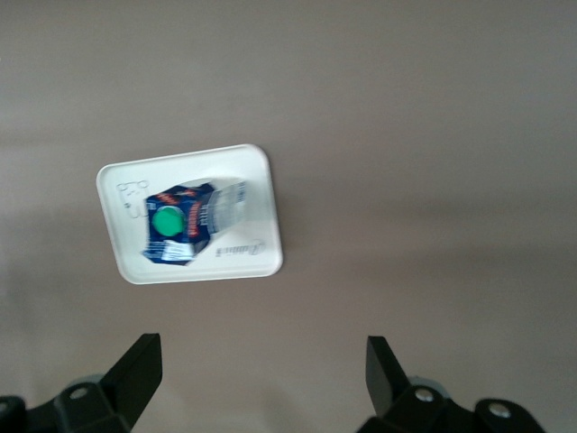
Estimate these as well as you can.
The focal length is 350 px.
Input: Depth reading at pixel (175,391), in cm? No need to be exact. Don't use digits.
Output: sixty-nine centimetres
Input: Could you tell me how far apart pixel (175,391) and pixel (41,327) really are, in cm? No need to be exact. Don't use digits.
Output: thirty-one centimetres
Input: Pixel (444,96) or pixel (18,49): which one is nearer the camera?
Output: pixel (444,96)
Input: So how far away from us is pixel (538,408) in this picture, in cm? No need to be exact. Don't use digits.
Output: fifty-seven centimetres
